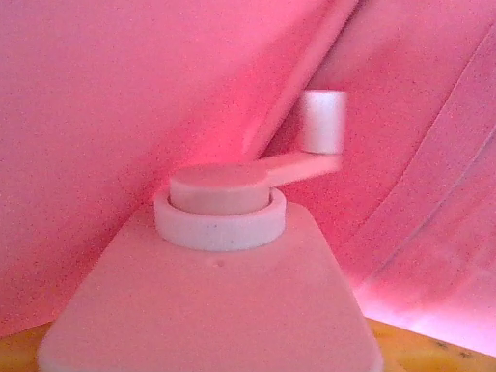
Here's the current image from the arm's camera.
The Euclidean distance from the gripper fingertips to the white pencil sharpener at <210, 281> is 25 mm.
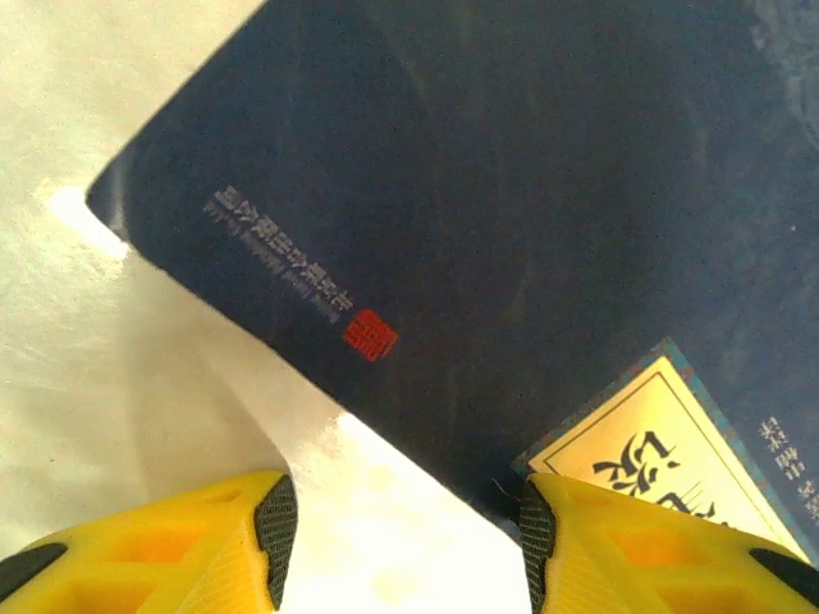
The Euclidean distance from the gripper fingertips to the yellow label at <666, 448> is 57 mm.
